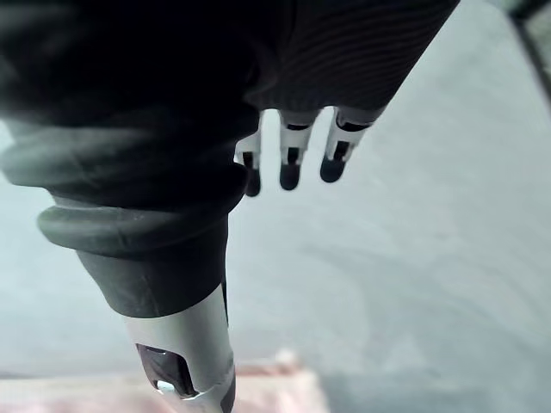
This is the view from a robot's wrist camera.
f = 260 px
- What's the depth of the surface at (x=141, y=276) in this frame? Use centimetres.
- about 6.3 centimetres
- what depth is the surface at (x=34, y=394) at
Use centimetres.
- about 18.9 centimetres
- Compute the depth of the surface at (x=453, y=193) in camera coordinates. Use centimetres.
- about 36.1 centimetres
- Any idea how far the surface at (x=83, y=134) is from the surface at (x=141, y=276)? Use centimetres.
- about 3.3 centimetres
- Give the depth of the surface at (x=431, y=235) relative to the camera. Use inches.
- about 12.9 inches
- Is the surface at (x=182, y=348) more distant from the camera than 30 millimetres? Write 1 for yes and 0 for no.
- 1
